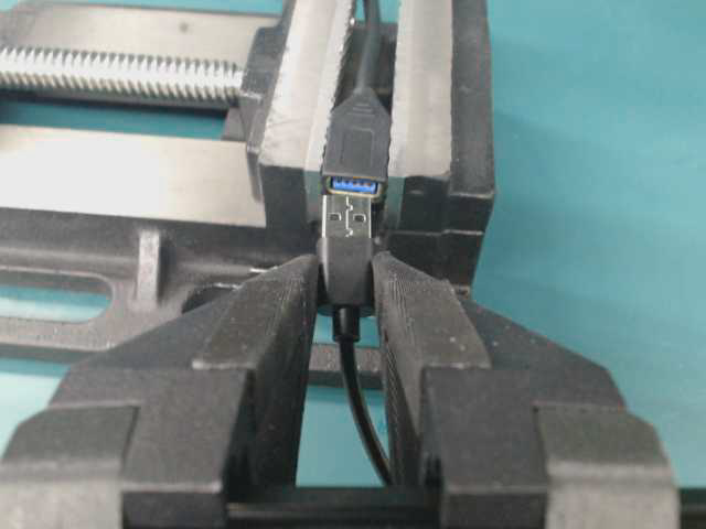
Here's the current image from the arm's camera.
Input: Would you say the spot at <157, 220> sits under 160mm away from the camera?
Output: no
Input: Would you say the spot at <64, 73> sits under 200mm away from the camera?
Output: no
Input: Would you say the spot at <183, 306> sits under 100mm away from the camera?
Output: no
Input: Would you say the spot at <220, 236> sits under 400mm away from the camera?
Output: yes
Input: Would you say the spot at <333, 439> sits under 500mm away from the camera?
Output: yes
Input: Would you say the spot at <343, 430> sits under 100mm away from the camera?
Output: no
